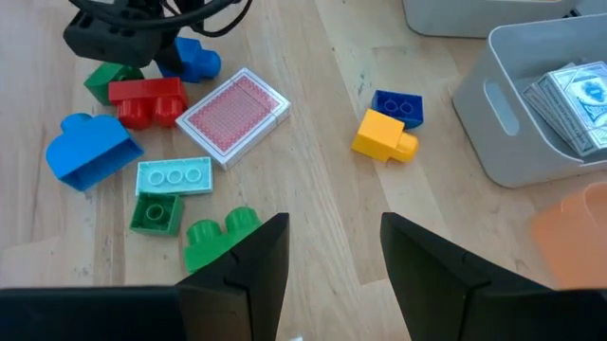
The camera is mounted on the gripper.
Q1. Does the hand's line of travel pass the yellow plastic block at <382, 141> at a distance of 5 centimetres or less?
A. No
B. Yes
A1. A. No

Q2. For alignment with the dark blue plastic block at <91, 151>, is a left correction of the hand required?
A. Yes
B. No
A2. A. Yes

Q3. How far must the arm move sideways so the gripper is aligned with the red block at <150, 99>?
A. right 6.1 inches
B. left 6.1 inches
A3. B. left 6.1 inches

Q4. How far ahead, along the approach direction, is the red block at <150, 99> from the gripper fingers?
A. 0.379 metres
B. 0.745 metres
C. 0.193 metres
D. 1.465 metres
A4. C. 0.193 metres

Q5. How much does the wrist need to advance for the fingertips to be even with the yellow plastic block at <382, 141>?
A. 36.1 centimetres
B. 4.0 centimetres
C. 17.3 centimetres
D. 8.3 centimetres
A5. C. 17.3 centimetres

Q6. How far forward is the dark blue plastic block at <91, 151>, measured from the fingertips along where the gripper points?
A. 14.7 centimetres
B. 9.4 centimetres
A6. A. 14.7 centimetres

